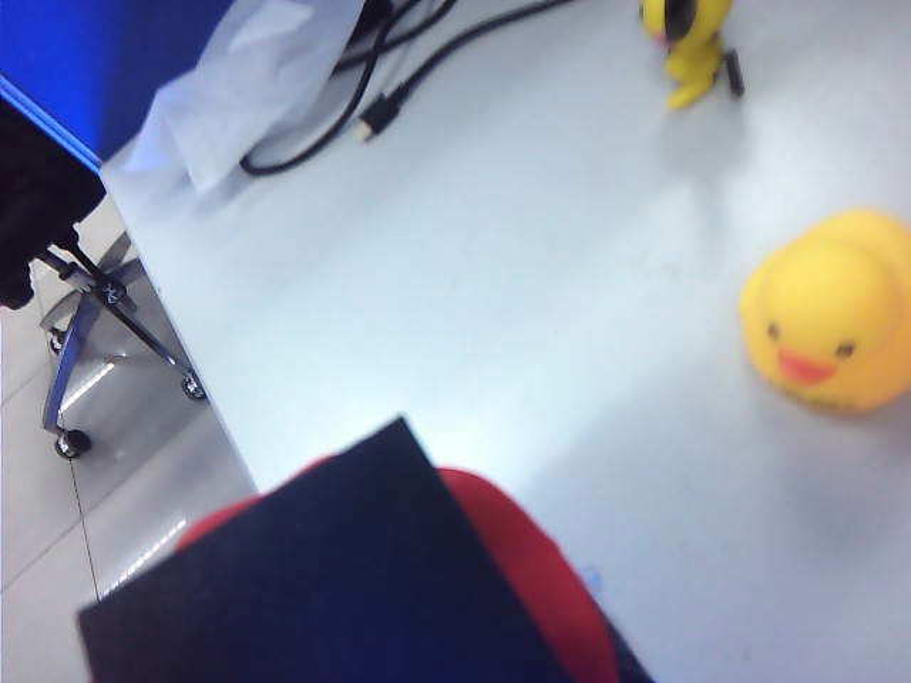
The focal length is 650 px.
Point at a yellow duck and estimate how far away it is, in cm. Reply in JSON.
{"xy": [827, 305], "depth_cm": 13.4}
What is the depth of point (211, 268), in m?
0.315
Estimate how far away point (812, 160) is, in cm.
20.2
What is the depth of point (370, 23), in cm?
36.3
